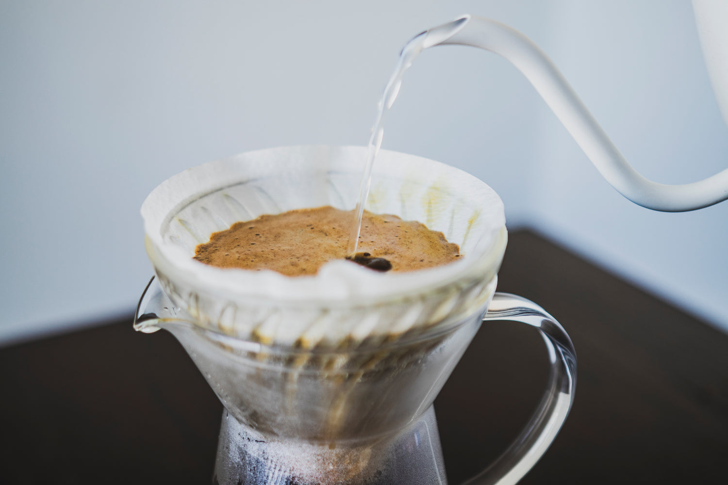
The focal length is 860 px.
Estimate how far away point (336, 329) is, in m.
0.231
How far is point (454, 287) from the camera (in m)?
0.235
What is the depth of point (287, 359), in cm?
23.9
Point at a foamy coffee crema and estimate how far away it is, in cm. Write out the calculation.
Position in the image: (325, 243)
Endpoints: (196, 247), (456, 245)
Span in the image = √((456 - 196)² + (247 - 245)²) = 260 px
True span ≈ 9.2 cm
Depth = focal length · true span / span in the image = 860 · 9.2 / 260 = 30.4 cm
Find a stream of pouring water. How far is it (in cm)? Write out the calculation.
Position in the image: (386, 105)
Endpoints: (346, 250), (432, 28)
Span in the image = √((432 - 346)² + (250 - 28)²) = 238 px
True span ≈ 8.2 cm
Depth = focal length · true span / span in the image = 860 · 8.2 / 238 = 29.6 cm
